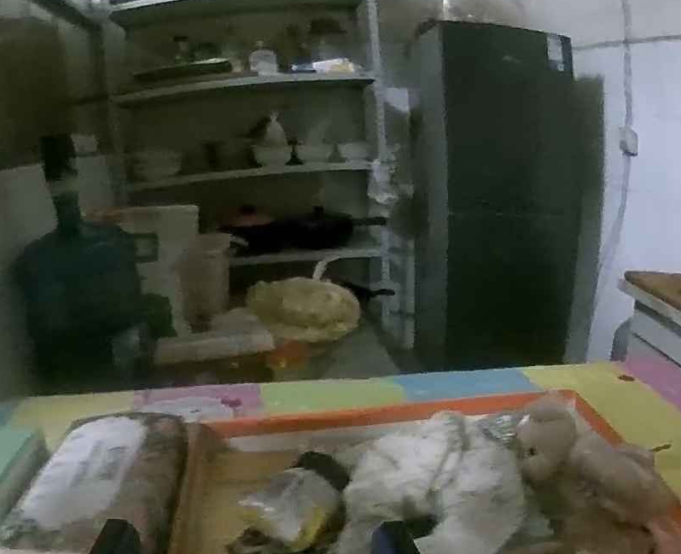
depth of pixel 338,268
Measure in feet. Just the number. 7.1
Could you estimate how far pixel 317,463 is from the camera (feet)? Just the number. 1.0
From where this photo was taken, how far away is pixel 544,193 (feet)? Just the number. 6.4
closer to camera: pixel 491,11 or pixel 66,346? pixel 66,346
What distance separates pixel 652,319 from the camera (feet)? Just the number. 3.5
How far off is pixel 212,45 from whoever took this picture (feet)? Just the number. 6.8
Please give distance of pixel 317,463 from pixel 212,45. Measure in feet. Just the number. 7.1
